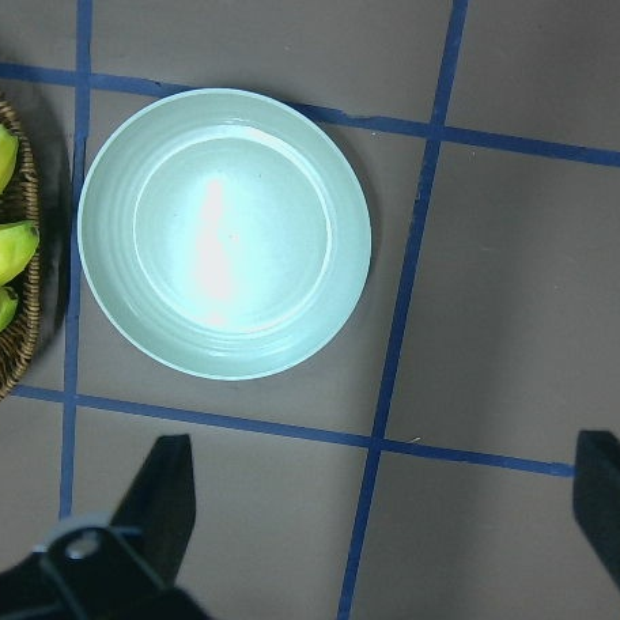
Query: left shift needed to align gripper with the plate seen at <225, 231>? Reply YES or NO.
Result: YES
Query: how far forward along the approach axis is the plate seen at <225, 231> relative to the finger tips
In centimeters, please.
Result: 29.3
